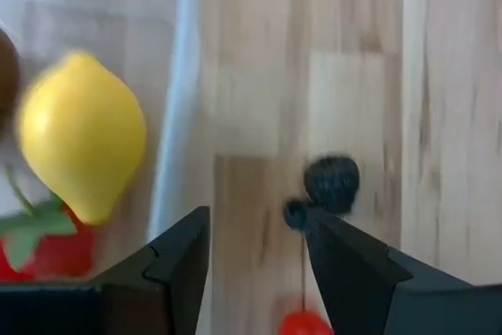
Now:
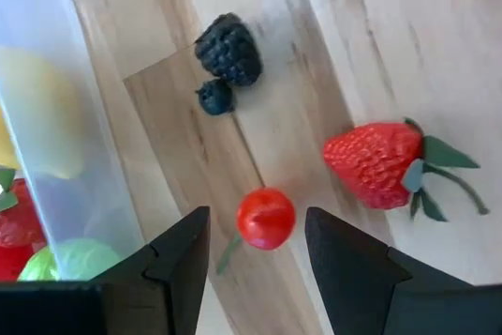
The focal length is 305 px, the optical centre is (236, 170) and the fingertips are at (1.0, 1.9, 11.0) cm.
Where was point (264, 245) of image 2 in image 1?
out of view
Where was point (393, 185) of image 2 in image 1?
out of view
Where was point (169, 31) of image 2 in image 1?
[278, 134]
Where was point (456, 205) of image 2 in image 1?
out of view
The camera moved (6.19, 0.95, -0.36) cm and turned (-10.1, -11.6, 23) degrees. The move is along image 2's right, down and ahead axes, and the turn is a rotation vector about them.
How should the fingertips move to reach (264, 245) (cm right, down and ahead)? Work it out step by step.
In image 1: out of view, so can't triangulate
Estimated depth ≈ 11.9 cm
Right of the camera = (x - centre x) · depth / focal length = (264 - 236) · 11.9 / 305 = 1.1 cm
Down from the camera = (y - centre y) · depth / focal length = (245 - 170) · 11.9 / 305 = 2.9 cm
From the fingertips = (right, down, depth) - fingertips = (1.1, 2.9, 11.9) - (1.0, 1.9, 11.0) = (0.1, 1.0, 0.9) cm
Would closing now pinch that exact spot? maybe
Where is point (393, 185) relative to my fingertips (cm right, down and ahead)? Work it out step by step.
In image 1: out of view, so can't triangulate
Estimated depth ≈ 9.8 cm
Right of the camera = (x - centre x) · depth / focal length = (393 - 236) · 9.8 / 305 = 5.0 cm
Down from the camera = (y - centre y) · depth / focal length = (185 - 170) · 9.8 / 305 = 0.5 cm
From the fingertips = (right, down, depth) - fingertips = (5.0, 0.5, 9.8) - (1.0, 1.9, 11.0) = (4.0, -1.4, -1.2) cm
Would closing now pinch that exact spot? maybe
